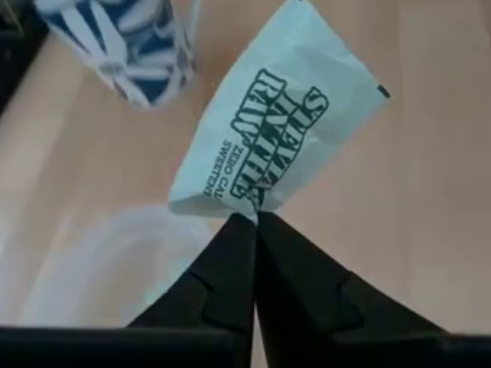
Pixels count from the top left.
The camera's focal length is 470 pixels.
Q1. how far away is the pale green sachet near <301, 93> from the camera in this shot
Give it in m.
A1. 0.105 metres

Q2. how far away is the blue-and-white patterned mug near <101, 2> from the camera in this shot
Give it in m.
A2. 0.280 metres

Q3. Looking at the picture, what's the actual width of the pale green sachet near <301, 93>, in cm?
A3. 3.0 centimetres

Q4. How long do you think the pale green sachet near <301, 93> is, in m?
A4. 0.053 metres

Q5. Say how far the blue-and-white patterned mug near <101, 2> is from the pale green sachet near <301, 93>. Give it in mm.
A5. 208 millimetres

